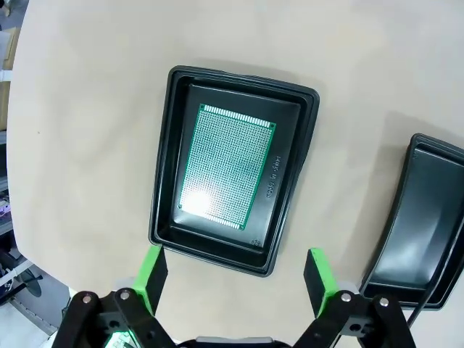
Tell me the width of the tray at [234, 237] in the real world. Tell me briefly.
Answer: Looks like 13.3 centimetres.
